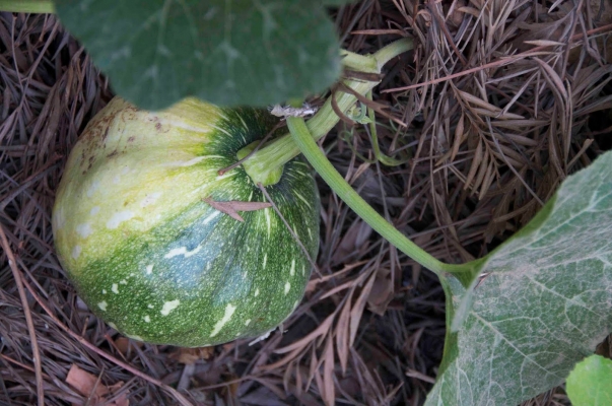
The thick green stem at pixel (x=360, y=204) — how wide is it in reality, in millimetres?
10 mm.
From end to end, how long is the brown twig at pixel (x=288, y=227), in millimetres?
83 mm.
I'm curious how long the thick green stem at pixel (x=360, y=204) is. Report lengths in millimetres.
151 mm.
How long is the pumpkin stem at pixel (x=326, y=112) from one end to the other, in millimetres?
151 mm.
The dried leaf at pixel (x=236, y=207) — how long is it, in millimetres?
50 mm.
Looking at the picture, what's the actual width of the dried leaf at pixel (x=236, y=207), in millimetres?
13 mm.
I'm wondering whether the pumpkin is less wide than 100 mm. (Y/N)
N.
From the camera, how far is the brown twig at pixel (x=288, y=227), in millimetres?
656 mm.
